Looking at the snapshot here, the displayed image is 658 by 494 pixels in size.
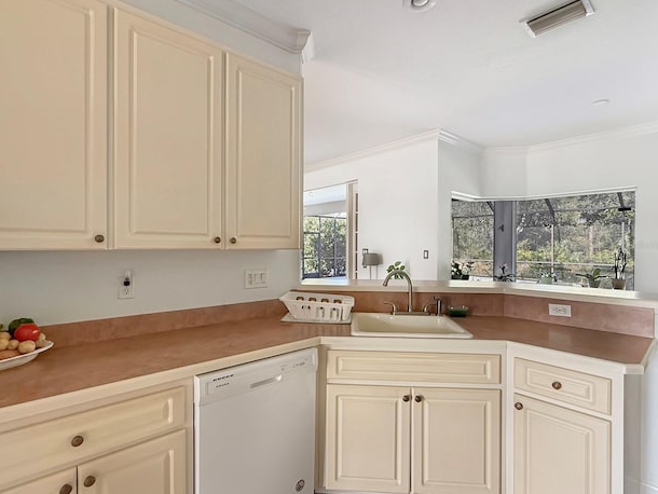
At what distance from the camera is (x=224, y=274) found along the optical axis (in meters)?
2.08

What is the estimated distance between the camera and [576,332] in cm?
187

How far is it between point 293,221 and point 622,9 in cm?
218

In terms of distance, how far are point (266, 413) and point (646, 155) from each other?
4.83m

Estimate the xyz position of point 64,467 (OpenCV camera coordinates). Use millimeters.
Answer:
(-777, 647, 1060)

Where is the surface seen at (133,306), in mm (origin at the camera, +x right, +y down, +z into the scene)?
(-942, 288, 1738)

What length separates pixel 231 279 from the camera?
2102 millimetres

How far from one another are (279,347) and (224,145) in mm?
996

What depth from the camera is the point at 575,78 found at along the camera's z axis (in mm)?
2893

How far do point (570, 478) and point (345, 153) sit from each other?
453 cm

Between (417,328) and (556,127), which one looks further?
(556,127)

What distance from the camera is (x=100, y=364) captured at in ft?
4.28

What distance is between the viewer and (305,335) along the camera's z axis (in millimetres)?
1750

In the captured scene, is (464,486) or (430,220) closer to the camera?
(464,486)

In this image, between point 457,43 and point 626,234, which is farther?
point 626,234

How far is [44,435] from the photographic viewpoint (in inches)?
40.3

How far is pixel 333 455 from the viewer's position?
5.86 ft

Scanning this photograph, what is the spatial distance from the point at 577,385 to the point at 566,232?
3973 millimetres

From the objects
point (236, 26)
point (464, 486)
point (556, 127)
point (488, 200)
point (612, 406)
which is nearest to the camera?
point (612, 406)

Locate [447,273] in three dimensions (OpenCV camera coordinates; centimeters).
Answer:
(144, 32, 447)

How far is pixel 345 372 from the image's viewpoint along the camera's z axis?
175cm

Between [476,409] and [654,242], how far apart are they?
370 cm

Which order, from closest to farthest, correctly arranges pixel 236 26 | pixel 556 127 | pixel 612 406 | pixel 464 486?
pixel 612 406 → pixel 464 486 → pixel 236 26 → pixel 556 127
